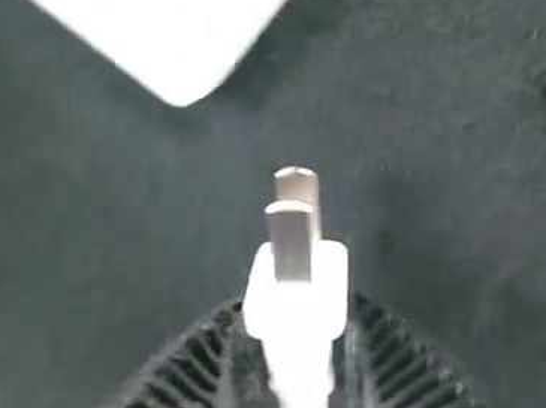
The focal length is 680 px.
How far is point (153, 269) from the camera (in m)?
0.152
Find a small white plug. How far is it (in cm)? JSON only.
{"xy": [296, 296], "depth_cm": 11.4}
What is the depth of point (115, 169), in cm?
14.3
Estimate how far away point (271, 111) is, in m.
0.139
